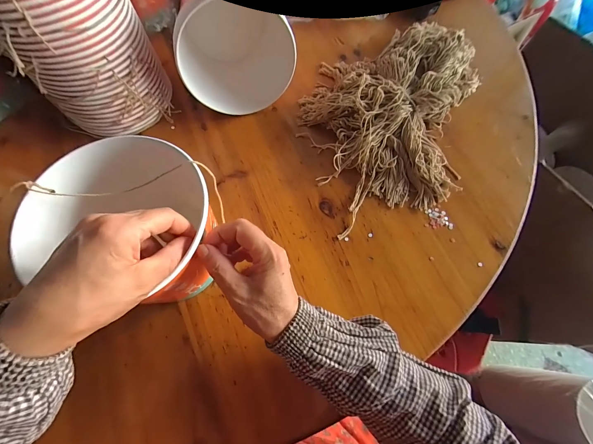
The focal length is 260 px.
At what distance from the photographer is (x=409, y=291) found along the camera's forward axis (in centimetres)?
34.4

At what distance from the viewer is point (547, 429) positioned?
68.2 cm

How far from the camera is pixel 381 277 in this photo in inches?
13.78

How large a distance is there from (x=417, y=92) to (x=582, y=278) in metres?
0.728

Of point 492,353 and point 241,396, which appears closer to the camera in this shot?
point 241,396

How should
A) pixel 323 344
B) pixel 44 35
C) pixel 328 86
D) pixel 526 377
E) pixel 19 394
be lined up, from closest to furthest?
pixel 19 394, pixel 323 344, pixel 44 35, pixel 328 86, pixel 526 377

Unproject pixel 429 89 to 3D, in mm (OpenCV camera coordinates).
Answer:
(214, -213, 422)

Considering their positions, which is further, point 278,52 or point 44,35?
point 278,52

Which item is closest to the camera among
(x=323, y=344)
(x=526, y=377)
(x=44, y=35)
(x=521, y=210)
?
(x=323, y=344)

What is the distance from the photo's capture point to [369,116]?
0.395 metres

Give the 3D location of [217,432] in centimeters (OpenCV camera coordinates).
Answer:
(-8.3, 22.4, 28.0)

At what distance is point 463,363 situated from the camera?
0.561 m

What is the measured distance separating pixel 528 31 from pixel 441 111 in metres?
0.559

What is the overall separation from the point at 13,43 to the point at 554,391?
3.813 ft

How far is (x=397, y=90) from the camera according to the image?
41.1 cm

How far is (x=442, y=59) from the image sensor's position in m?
0.427

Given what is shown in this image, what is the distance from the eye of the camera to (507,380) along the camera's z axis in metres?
0.767

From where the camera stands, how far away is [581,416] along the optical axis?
1.856 feet

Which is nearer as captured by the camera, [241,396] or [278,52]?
[241,396]

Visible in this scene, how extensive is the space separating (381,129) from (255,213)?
0.760 feet

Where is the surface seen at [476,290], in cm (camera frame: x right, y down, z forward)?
(23.5, 8.9, 34.4)

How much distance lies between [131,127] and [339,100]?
32.9cm

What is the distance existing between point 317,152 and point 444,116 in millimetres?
226
